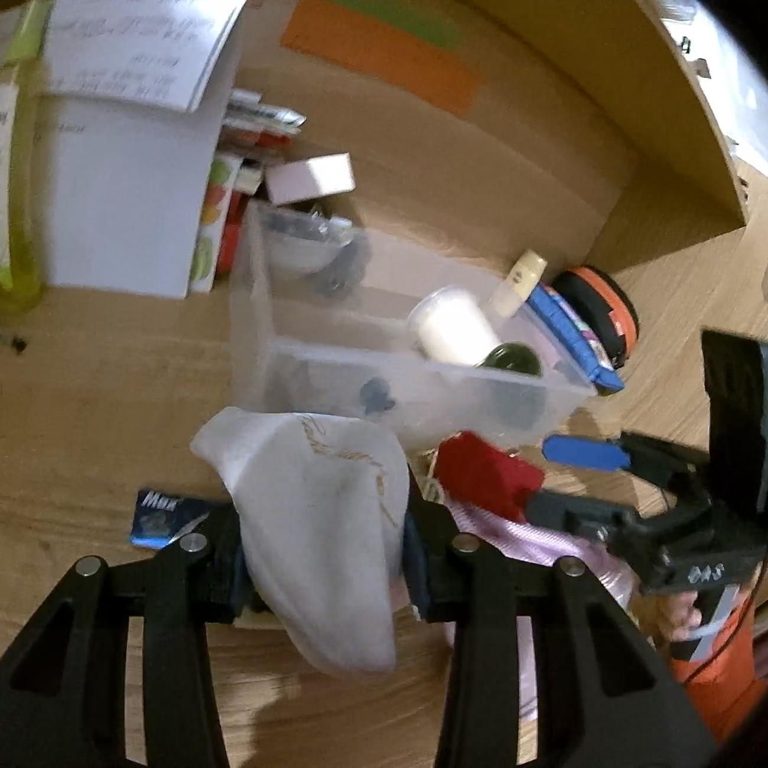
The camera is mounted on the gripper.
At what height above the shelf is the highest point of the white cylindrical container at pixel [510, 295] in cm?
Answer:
9.7
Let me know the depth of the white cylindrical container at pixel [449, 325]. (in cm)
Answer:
25.5
